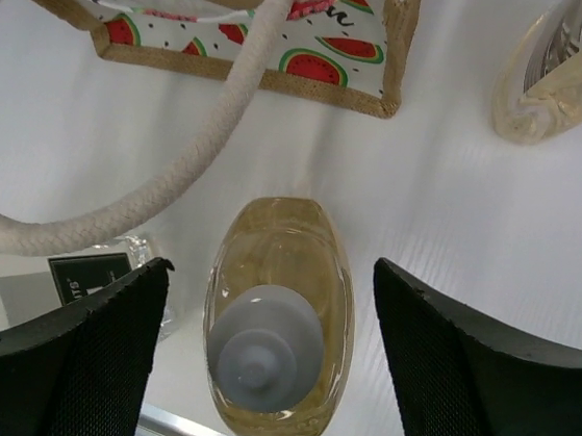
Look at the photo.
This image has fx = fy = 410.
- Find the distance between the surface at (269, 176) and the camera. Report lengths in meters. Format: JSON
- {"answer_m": 0.292}
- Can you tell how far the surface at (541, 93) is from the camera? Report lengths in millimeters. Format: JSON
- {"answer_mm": 219}
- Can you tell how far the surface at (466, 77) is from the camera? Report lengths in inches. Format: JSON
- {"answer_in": 11.2}
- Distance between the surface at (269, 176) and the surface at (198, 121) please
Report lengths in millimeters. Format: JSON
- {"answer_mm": 67}
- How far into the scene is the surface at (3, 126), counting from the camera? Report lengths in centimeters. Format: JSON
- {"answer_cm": 30.8}
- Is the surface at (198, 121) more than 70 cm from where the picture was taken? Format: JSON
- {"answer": false}
